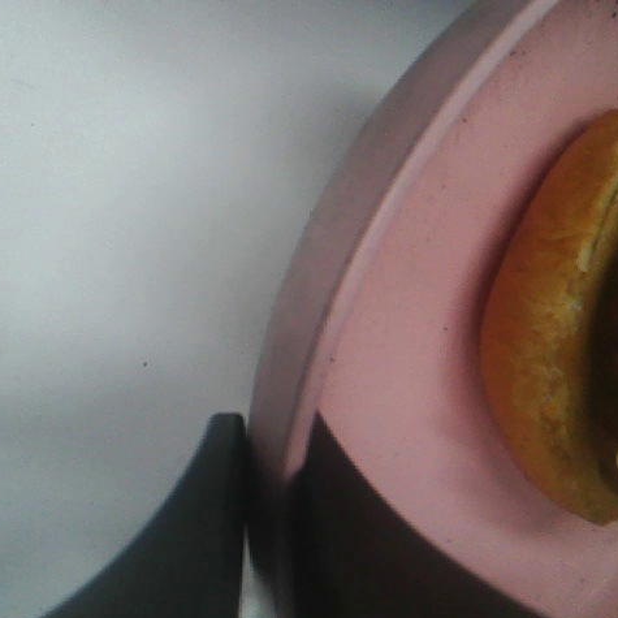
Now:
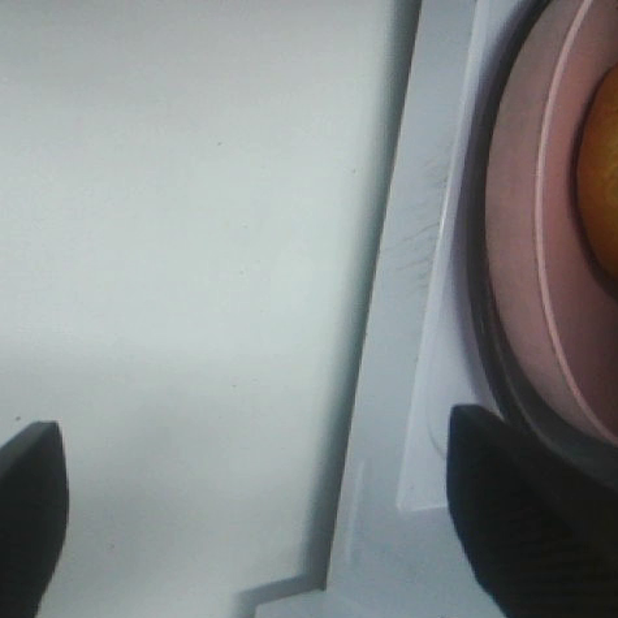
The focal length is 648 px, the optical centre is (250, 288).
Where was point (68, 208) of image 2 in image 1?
[233, 197]
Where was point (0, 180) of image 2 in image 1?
[189, 157]
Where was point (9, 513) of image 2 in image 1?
on the gripper
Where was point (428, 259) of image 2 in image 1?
hidden
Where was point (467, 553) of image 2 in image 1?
on the gripper
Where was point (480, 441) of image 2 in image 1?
on the gripper
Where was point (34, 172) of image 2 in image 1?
[216, 158]
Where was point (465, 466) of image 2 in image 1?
on the gripper
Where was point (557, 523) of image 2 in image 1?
on the gripper
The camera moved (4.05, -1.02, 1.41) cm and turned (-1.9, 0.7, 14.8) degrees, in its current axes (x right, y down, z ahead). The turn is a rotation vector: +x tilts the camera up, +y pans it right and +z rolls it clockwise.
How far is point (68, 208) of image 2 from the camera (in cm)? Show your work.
In image 1: (233, 197)
Lens distortion: small
With the camera's turn undone = (233, 197) rotated by (1.9, -0.7, -14.8) degrees = (199, 184)
Parallax in x = 199 - 68 = 131 px
Pixels from centre = 199 - 250 = -51 px
Depth = (focal length * move right - pixels from centre * move ahead) / parallax = (648 * 4.05 - (-51) * 1.41) / 131 = (2624.4 - (-71.91)) / 131 = 2696.31 / 131 = 20.6 cm
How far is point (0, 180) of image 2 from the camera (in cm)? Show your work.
In image 1: (189, 157)
Lens distortion: small
With the camera's turn undone = (189, 157) rotated by (1.9, -0.7, -14.8) degrees = (146, 156)
Parallax in x = 146 - 0 = 146 px
Pixels from centre = 146 - 250 = -104 px
Depth = (focal length * move right - pixels from centre * move ahead) / parallax = (648 * 4.05 - (-104) * 1.41) / 146 = (2624.4 - (-146.64)) / 146 = 2771.04 / 146 = 19.0 cm
